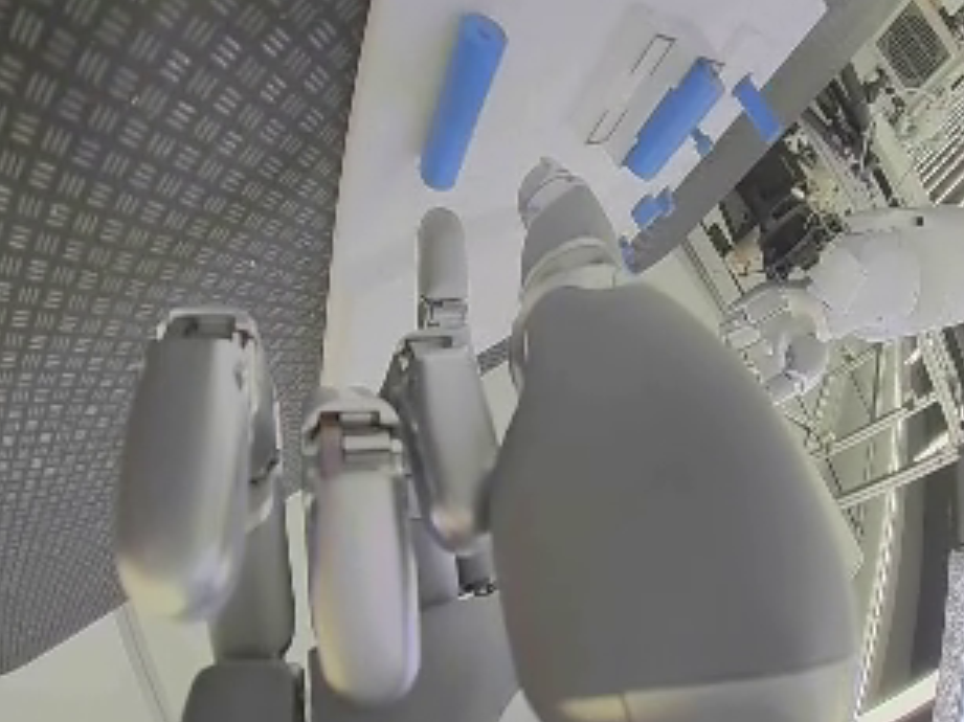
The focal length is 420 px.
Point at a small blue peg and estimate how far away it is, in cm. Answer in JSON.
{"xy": [463, 95], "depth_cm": 11.4}
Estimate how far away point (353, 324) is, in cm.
21.0
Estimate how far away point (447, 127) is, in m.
0.123
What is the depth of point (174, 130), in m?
0.079
